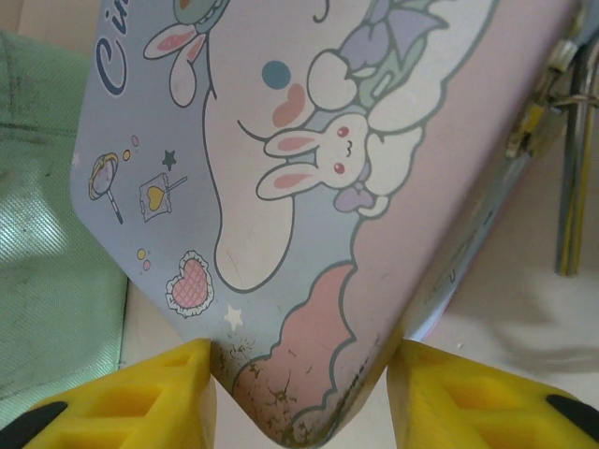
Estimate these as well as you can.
depth of the spot at pixel x=175, y=199
(Unit: cm) Leave out the unit.
9.7

depth of the spot at pixel x=542, y=314
(Unit: cm) Leave out the unit.
11.2

depth of the spot at pixel x=103, y=405
(Unit: cm) Leave out the unit.
6.5

depth of the spot at pixel x=252, y=132
(Unit: cm) Leave out the unit.
8.1

